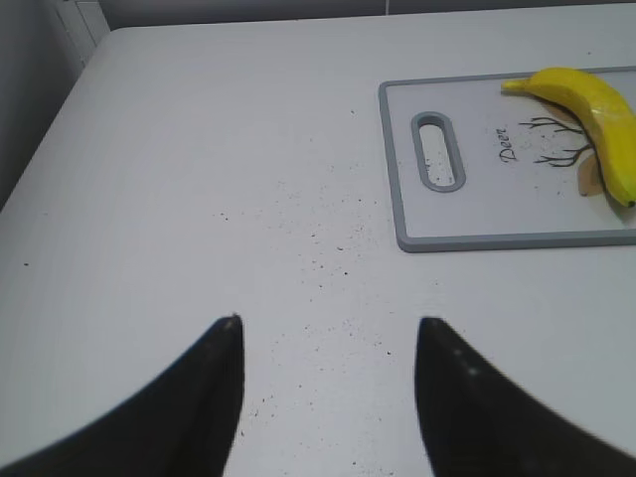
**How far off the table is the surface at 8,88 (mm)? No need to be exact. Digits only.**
23

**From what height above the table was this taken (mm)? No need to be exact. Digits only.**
332

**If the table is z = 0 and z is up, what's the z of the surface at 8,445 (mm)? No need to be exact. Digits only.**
0

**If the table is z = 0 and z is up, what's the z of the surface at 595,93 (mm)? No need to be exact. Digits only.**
38

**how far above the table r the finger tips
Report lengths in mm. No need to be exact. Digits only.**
218

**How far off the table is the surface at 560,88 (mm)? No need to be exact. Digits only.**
30

